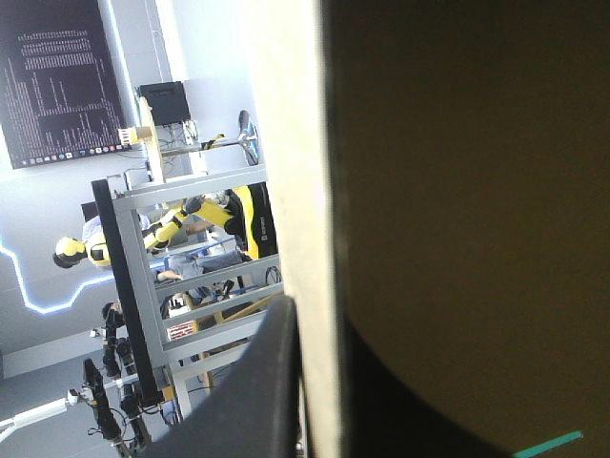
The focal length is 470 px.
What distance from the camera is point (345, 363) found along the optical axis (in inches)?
3.29

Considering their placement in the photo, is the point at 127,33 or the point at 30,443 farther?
the point at 127,33

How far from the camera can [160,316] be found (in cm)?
148.7

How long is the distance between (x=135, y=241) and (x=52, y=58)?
3.148 meters

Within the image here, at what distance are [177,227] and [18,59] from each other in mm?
2271

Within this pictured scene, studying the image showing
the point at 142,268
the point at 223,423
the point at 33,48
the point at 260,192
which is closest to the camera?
the point at 223,423

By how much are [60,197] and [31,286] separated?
2.551 feet

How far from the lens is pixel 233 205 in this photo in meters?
2.953

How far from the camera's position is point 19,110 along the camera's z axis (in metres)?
3.810

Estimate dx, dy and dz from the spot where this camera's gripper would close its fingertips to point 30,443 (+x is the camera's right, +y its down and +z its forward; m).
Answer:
(-1.737, 1.497, 2.930)

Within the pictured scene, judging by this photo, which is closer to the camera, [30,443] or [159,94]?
[30,443]

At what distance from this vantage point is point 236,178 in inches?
62.24

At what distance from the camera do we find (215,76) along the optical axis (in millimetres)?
3161

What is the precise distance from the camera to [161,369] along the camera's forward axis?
1523 mm

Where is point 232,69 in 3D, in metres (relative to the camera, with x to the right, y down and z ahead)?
(-0.416, -0.818, 2.837)

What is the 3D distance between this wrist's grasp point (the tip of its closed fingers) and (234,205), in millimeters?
2852

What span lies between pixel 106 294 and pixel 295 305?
452.6 centimetres

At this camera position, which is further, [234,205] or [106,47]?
[106,47]

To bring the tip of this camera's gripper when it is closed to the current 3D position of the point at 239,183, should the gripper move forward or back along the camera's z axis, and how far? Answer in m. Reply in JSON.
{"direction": "forward", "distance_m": 1.457}

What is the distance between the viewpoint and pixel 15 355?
3.977 metres

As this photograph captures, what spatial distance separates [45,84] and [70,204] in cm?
99.5

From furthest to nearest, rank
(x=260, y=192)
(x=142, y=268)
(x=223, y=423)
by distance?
(x=260, y=192)
(x=142, y=268)
(x=223, y=423)

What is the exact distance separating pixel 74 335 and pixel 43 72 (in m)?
2.237

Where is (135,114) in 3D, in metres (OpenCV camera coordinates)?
(-1.445, -0.797, 4.134)

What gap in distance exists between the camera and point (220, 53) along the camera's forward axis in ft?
9.685

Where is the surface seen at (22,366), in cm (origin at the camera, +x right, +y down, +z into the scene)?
(-228.7, 132.6, 390.6)

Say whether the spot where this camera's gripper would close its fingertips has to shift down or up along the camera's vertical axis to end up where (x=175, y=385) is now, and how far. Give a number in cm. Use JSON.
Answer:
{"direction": "down", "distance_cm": 54.6}
